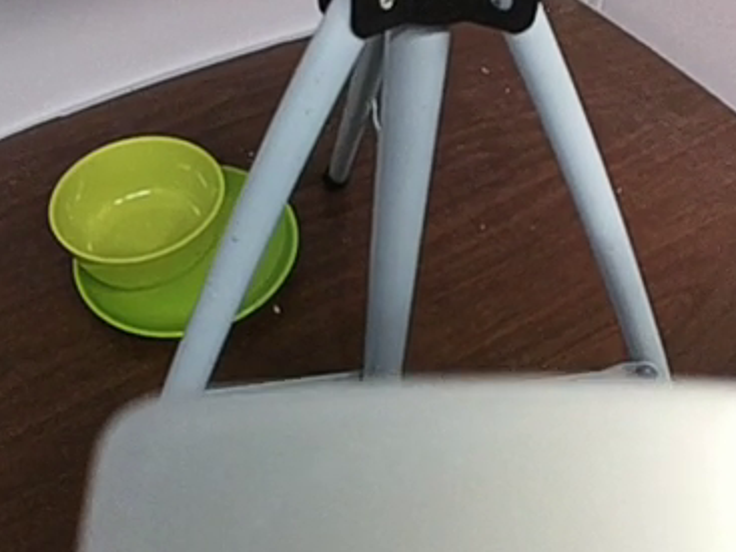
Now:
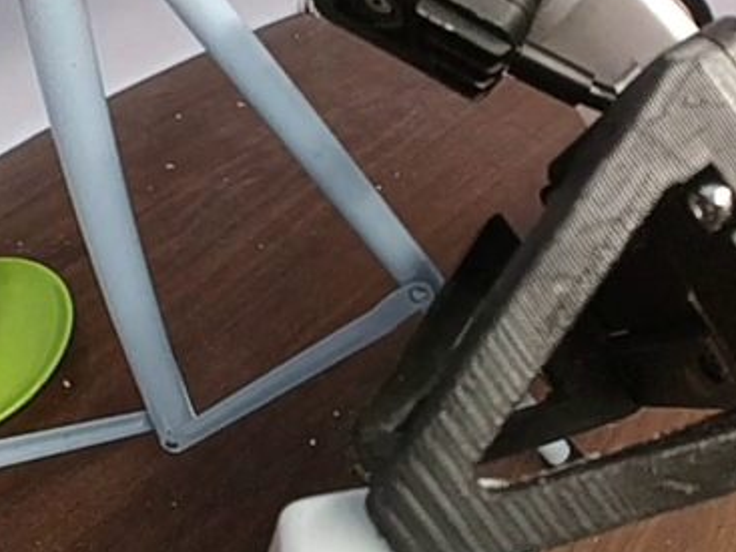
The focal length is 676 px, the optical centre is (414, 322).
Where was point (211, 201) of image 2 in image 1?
[443, 166]
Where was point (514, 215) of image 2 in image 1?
[714, 265]
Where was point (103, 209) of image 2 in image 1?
[401, 223]
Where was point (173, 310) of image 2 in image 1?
hidden
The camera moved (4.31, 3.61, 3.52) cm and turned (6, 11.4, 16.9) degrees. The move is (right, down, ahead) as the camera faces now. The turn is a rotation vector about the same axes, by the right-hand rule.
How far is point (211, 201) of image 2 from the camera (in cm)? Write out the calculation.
In image 1: (443, 166)
Lens distortion: too large to triangulate
Depth by eye ≈ 48.1 cm
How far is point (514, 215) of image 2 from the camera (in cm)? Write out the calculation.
In image 1: (714, 265)
Lens distortion: too large to triangulate
Depth by eye ≈ 48.8 cm
